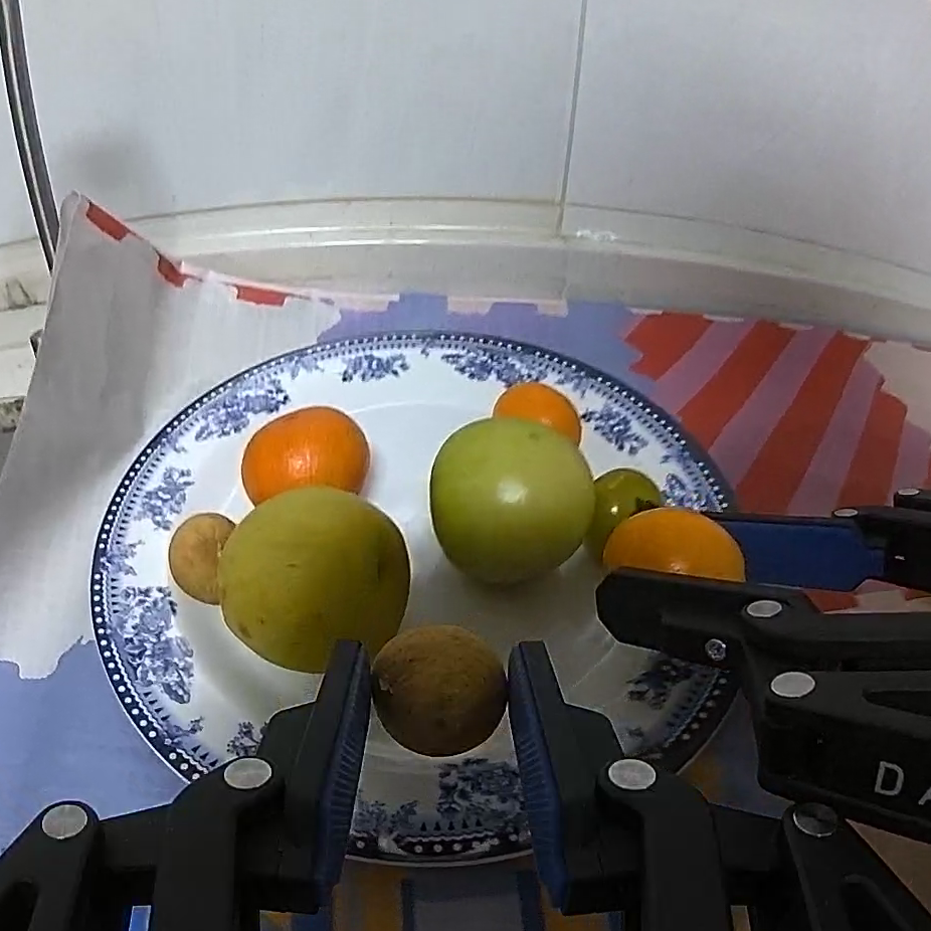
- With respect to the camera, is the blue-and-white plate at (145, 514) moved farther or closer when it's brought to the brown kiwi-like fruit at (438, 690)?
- Closer
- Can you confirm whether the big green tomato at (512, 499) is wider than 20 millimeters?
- Yes
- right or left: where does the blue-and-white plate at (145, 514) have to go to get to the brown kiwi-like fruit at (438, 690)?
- Right
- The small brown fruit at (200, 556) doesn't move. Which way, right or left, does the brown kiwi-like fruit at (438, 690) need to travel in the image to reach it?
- Left
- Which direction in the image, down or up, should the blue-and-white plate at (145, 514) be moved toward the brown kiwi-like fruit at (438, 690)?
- Down
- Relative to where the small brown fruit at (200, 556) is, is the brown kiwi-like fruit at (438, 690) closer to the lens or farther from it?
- Closer
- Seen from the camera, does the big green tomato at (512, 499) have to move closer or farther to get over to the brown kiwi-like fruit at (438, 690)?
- Closer
